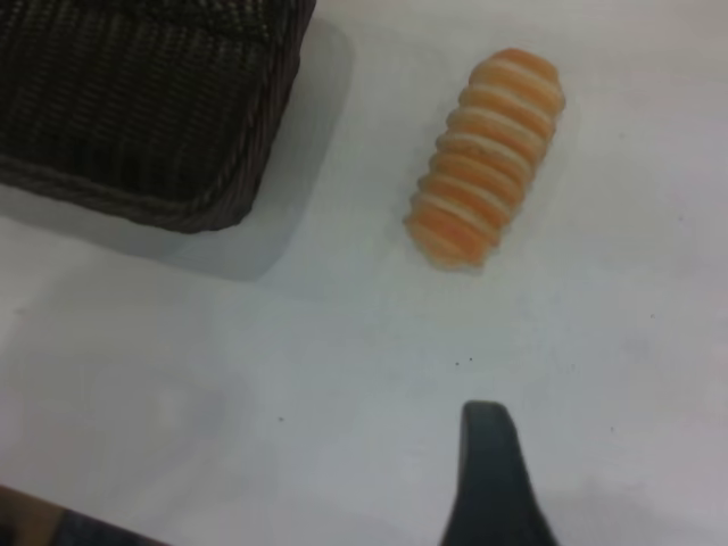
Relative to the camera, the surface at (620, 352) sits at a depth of 41.3 centimeters.
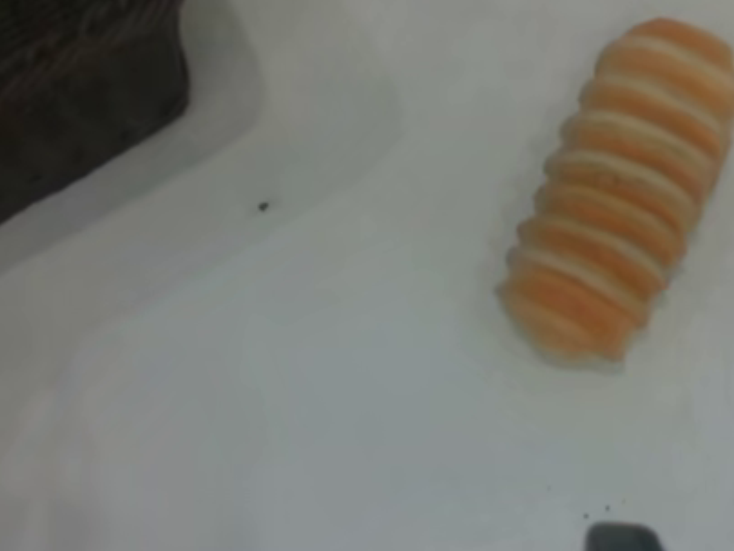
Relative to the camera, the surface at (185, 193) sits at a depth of 50.1 centimeters.
